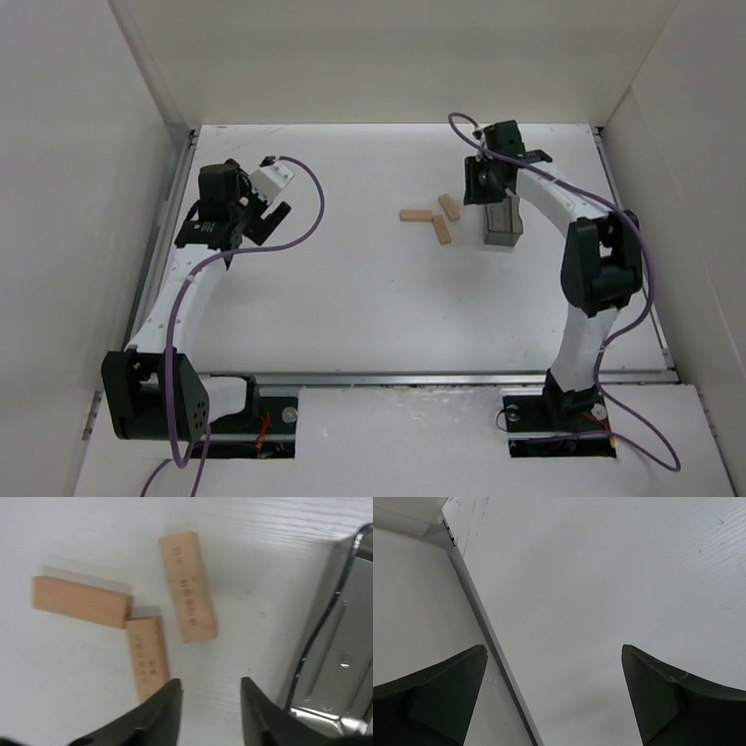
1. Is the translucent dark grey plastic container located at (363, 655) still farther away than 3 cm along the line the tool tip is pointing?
yes
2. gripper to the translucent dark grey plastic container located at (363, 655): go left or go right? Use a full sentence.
From the hand's current position, the translucent dark grey plastic container located at (363, 655) is to the right.
